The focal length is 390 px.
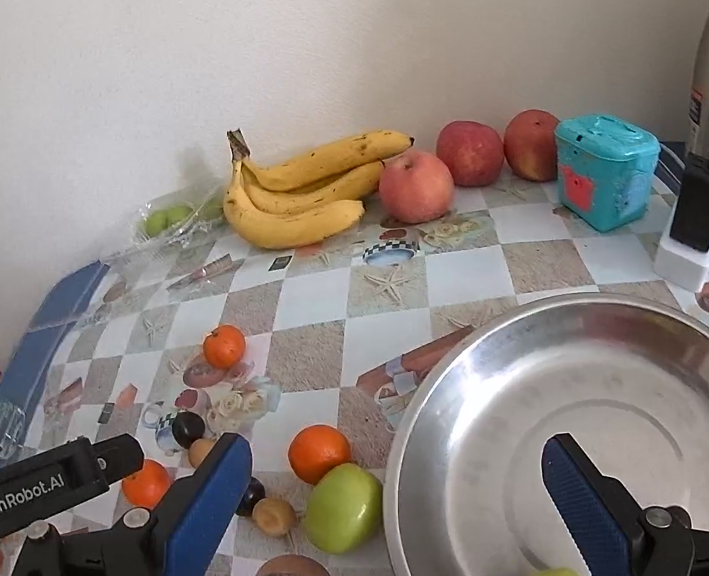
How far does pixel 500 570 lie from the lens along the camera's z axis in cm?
14.4

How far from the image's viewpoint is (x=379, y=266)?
1.096ft

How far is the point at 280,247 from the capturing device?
397 millimetres

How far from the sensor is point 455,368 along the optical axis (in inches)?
8.20

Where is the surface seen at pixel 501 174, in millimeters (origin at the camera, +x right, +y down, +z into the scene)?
(161, -132, 401)

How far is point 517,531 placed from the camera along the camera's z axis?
0.513 feet

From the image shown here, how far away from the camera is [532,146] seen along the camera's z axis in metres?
0.34

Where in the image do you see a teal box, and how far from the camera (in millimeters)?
(607,172), 249 millimeters

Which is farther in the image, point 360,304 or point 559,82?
point 559,82

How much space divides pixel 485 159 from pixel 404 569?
35.8cm

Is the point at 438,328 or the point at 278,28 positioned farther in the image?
the point at 278,28

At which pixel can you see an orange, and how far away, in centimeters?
[319,453], 19.6 centimeters

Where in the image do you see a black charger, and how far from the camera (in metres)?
(699, 207), 0.189 metres

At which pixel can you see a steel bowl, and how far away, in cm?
(617, 352), 20.2 cm

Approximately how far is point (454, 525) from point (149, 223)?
56.0 cm

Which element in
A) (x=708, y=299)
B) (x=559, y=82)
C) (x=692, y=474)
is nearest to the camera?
(x=692, y=474)

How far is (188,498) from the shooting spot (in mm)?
74

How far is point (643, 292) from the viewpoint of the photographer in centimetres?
23.3

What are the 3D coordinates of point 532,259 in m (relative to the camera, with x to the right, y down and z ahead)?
(0.142, -0.025, 0.287)

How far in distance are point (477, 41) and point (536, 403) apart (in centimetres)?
38.9

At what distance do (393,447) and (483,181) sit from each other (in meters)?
0.30
